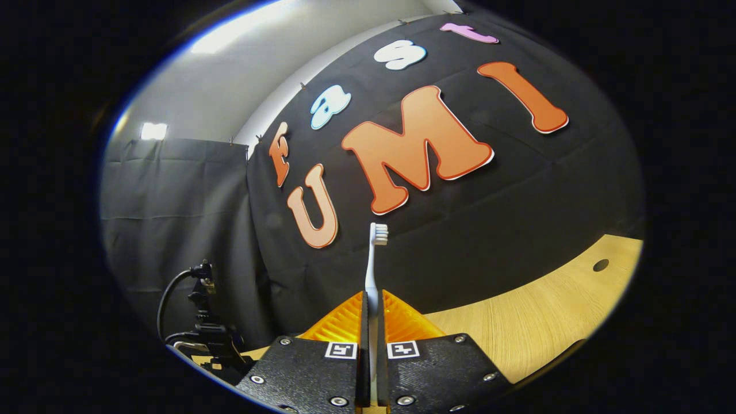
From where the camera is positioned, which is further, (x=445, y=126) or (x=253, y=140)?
(x=253, y=140)

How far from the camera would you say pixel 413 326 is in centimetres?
8.6

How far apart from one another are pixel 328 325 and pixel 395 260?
1.453 ft

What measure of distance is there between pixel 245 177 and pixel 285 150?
1.427 ft

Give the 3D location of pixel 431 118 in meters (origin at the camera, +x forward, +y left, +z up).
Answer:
(0.410, -0.161, 0.280)

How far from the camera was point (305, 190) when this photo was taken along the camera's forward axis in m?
0.721

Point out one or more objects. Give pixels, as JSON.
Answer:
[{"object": "toothbrush", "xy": [372, 259]}, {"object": "plug", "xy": [204, 271]}]

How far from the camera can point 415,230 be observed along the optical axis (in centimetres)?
47.5

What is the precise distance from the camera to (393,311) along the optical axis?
10.9 centimetres

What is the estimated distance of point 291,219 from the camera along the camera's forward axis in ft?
2.577

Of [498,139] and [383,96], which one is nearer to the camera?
[498,139]

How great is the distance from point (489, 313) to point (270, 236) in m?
0.994

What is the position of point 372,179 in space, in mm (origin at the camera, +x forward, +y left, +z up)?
(527, -8, 105)

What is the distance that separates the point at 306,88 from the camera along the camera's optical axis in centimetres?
71.8

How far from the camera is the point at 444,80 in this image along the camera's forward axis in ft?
1.216

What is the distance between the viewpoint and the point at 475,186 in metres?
0.380

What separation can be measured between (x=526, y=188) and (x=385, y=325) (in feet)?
1.440
